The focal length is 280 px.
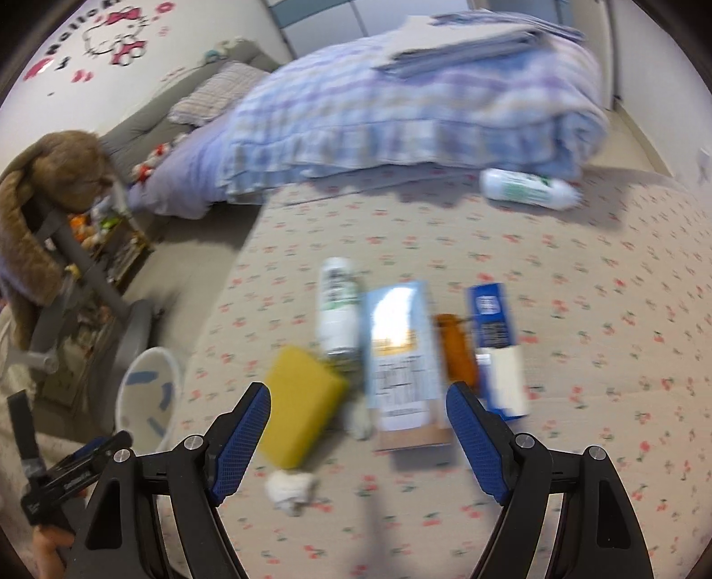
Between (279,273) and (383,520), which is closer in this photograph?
(383,520)

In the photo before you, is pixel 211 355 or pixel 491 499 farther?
pixel 211 355

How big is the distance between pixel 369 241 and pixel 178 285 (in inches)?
41.49

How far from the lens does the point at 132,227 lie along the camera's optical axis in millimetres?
1291

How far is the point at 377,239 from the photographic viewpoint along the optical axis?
12.18 inches

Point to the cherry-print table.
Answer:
(605, 356)

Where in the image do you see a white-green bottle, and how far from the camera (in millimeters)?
(529,187), 242 millimeters

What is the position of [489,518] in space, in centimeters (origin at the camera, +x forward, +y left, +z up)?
(12.7, -9.4, -15.7)

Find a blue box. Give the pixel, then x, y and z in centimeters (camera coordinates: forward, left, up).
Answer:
[495, 338], at (15.0, -8.4, -2.8)

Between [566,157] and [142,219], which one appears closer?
[566,157]

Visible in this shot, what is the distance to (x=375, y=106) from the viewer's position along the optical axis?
0.291 m

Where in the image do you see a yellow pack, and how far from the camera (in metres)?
(301, 406), 0.183 metres

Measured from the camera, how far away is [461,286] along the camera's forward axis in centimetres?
24.3

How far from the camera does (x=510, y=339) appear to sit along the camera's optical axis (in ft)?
0.481

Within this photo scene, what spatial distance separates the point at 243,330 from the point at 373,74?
0.362 metres

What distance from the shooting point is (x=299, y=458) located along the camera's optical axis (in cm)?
17.8

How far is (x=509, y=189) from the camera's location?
257 mm

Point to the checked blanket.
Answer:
(403, 113)

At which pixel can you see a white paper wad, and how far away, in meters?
(290, 490), 0.166 meters

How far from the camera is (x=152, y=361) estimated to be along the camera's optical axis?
0.369m

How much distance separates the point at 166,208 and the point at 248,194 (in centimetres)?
83.0

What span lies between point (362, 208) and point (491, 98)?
0.704 ft

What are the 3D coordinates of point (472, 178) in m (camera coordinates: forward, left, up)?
(0.315, -0.148, 0.145)
